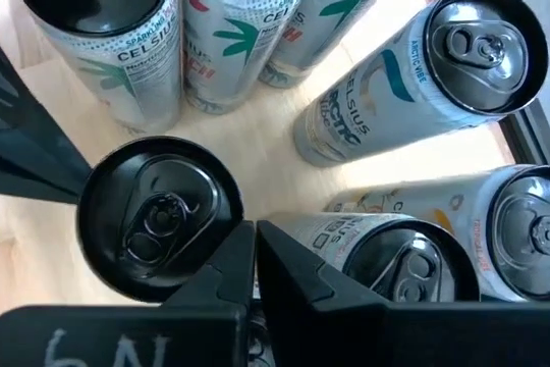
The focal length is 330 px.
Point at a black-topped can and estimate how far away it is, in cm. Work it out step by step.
Location: (161, 208)
Endpoints: (93, 271), (211, 152)
Span in pixels = sqrt((211 - 93)^2 + (271 - 152)^2) = 168 px
Actual span ≈ 5.4 cm
Distance from the camera = focal length * actual span / span in pixels = 330 * 5.4 / 168 = 10.6 cm
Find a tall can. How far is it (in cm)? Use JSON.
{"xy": [455, 72], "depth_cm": 12.7}
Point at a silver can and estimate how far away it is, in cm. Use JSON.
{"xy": [322, 21], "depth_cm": 17.6}
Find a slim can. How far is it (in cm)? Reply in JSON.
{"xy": [391, 250], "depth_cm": 11.9}
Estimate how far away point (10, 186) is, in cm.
11.3
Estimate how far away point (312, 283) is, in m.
0.07
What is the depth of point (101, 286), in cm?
29.2
